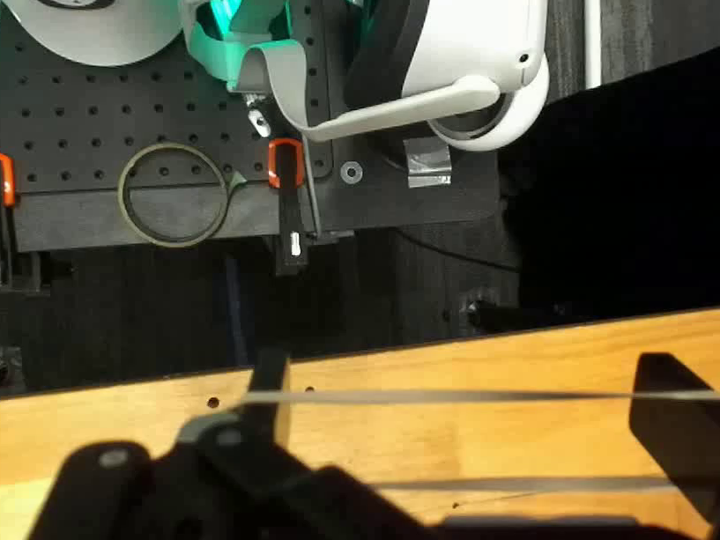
How far is the white headset seen at (472,33) away from the tape roll seen at (123,197) (inches)? No need to be exact. Don't use digits. eleven inches
How far is the black bench seen at (65,228) away from the point at (439,18) (inches)? No need to be exact. Don't use digits. thirteen inches
How far is the point at (56,373) away from the point at (631,357) (inches)? No need to be exact. Don't use digits. forty-five inches
How far is the point at (133,468) away from the point at (343,65) (inches)? No need to be exact. Don't use digits. eighteen inches
How far is the point at (1,133) away from the point at (127,439) (inches)? No need to be exact. Don't use digits. ten inches
Between the tape roll seen at (123,197) and the white headset seen at (472,33), what's closest to the camera? the white headset
Looking at this photo, what's the depth of the point at (1,133) (inches)? No need to be exact. Don't use digits. nineteen inches
distance camera the black bench seen at (65,228)
Measure in inches. No need to be exact. Don't use digits. twenty inches
